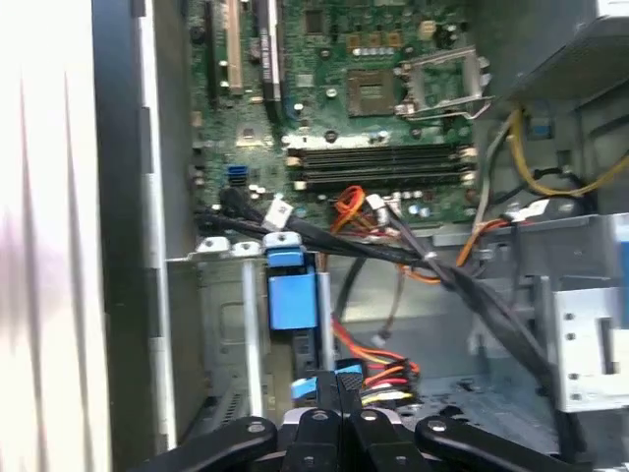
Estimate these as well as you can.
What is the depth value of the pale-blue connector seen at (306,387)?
Its depth is about 0.187 m.
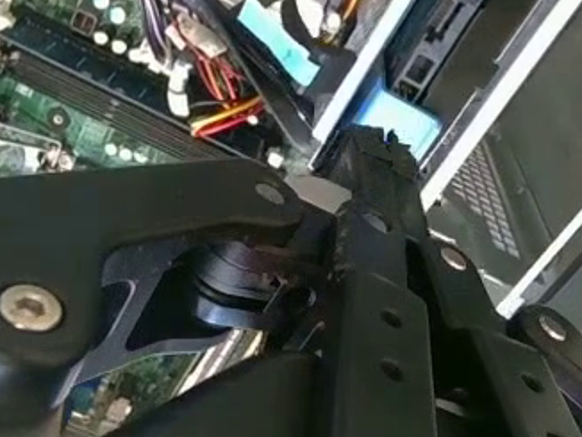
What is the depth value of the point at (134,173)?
Its depth is about 0.101 m.
